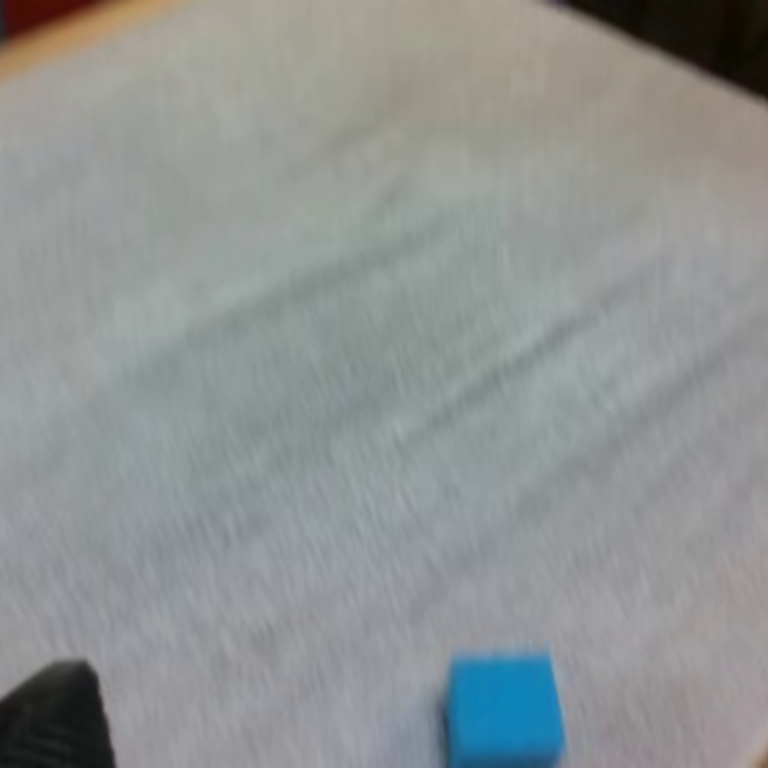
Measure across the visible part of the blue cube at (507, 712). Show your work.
True size: about 4.4 cm
Opposite edges: (447, 712), (560, 712)
Apparent size = 560 - 447 = 113 px
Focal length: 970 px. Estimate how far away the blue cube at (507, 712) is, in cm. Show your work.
Distance = focal length * true size / apparent size = 970 * 4.4 / 113 = 37.8 cm
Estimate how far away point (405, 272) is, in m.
0.59
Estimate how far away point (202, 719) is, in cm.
40.5
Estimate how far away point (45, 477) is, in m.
0.48
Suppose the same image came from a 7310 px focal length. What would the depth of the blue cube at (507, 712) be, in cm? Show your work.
Distance = focal length * true size / apparent size = 7310 * 4.4 / 113 = 284.6 cm
